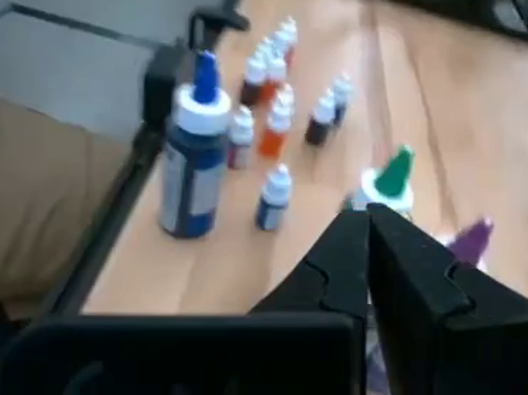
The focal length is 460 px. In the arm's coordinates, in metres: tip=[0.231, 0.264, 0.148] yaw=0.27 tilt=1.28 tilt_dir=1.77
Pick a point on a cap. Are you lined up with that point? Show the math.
Cap: at (390, 184)
Spot straight below the gripper: below the image
Error right in the image ≈ 0.037 m
Error up in the image ≈ 0.084 m
Image right, in the arm's axes = (cos(yaw), sin(yaw)) = (cos(0.27), sin(0.27)) = (0.964, 0.267)
Image up, in the arm's axes = (-sin(yaw), cos(yaw)) = (-0.267, 0.964)
Move = error right · image right + error up · image up = 0.037 · (0.964, 0.267) + 0.084 · (-0.267, 0.964) = (0.013, 0.091) m
New position = tip + move = (0.231, 0.264) + (0.013, 0.091) = (0.244, 0.355) m
Length of the move = √(0.013² + 0.091²) = 0.092 m
Lined up (within 0.02 m)? 0.092 ≥ 0.02, so no
